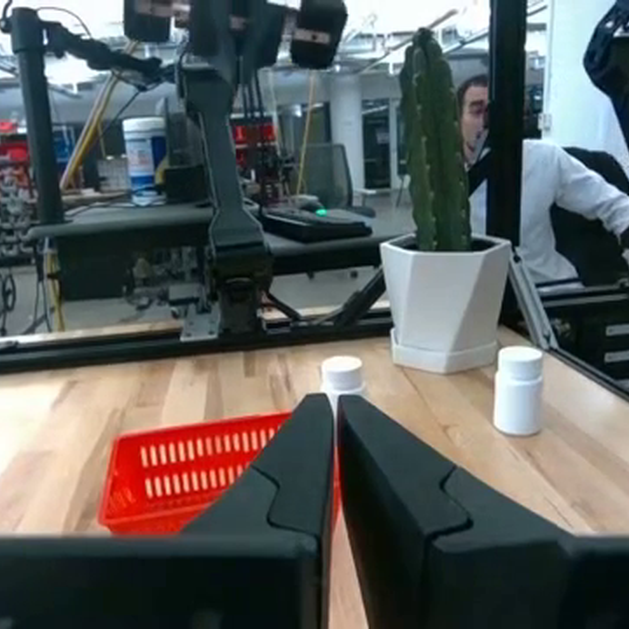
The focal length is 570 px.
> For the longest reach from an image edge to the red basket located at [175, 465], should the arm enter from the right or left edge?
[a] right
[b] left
[a]
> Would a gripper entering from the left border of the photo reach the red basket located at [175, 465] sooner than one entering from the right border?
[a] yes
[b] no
[a]
